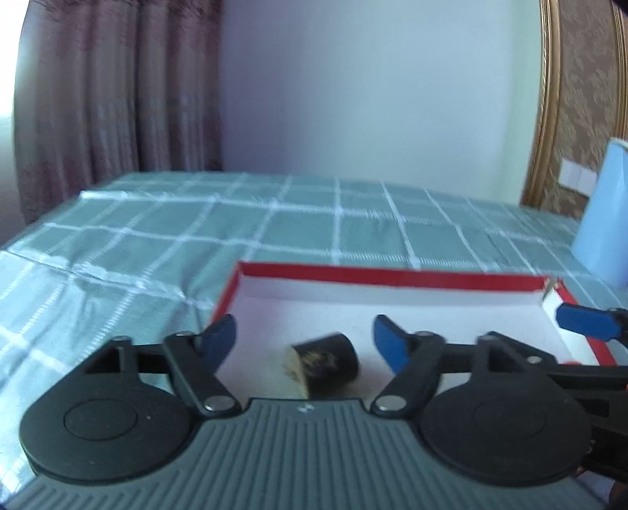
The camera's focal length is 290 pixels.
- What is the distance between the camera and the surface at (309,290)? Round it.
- 0.24 meters
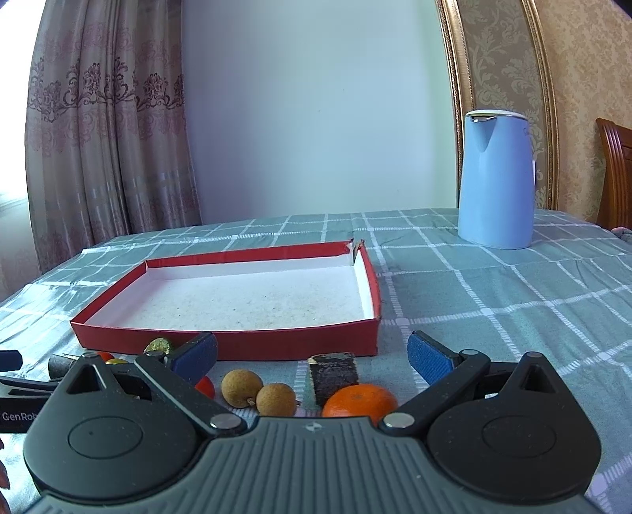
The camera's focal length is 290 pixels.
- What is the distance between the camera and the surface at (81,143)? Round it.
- 0.76 meters
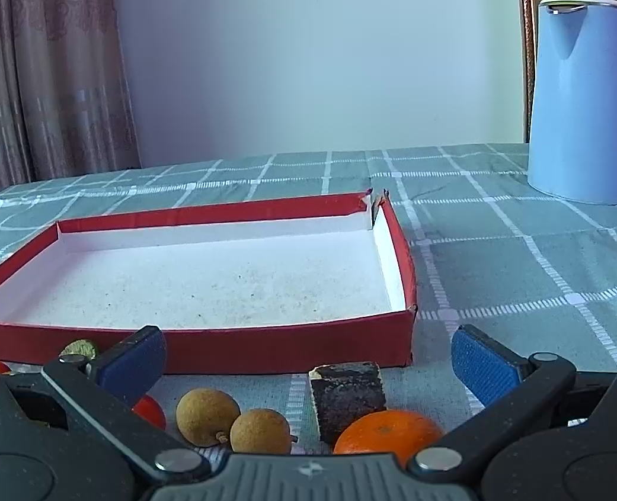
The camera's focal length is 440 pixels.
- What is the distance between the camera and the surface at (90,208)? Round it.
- 0.54 meters
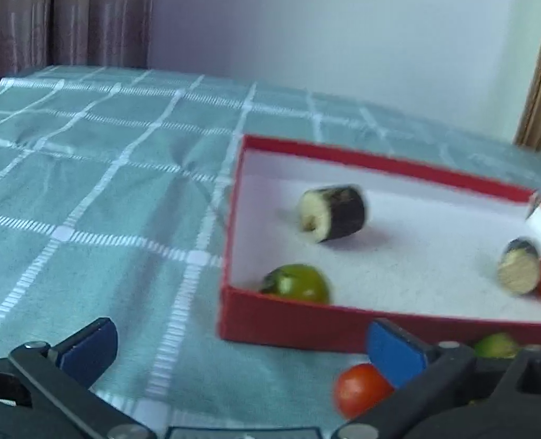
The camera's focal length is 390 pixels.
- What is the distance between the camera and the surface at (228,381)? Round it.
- 0.16 meters
